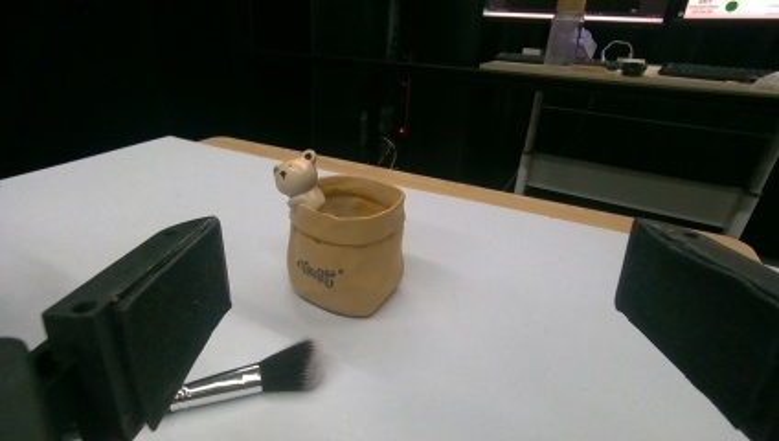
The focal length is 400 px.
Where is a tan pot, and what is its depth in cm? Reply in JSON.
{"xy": [344, 252], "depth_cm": 24.9}
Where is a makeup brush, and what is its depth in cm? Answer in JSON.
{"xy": [285, 372], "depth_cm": 21.5}
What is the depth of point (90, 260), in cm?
33.0
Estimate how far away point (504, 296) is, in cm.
29.9
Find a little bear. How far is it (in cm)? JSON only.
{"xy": [296, 175], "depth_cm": 24.8}
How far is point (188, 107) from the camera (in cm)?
142.4
